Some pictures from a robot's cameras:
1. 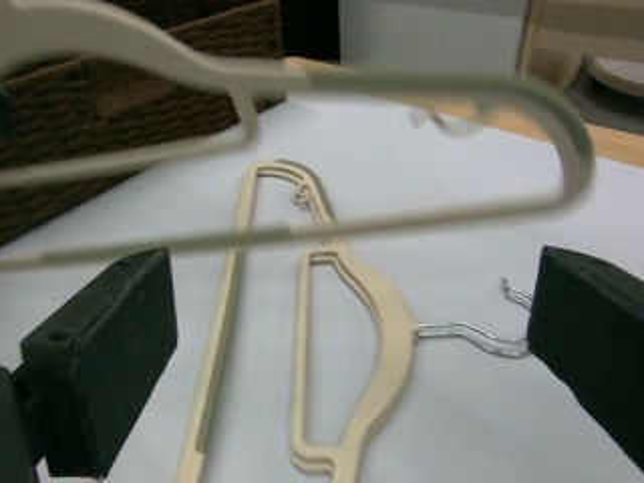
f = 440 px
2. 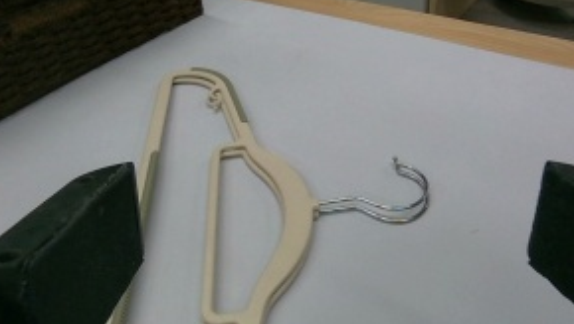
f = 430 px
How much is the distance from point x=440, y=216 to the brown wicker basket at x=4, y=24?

Close to 0.410 meters.

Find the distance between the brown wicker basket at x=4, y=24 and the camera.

Approximately 0.393 meters.

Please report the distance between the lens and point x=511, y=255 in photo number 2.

Somewhere near 0.250 meters.

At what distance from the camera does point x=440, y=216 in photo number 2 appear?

The depth is 0.278 meters.

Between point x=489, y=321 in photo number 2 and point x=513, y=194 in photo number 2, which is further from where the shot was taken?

Point x=513, y=194 in photo number 2, by depth.

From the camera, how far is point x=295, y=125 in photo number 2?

Roughly 0.366 meters from the viewpoint.

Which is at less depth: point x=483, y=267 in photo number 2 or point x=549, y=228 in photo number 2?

It looks like point x=549, y=228 in photo number 2 is nearer.

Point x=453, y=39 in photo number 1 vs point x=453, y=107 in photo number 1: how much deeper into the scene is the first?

About 0.938 meters.

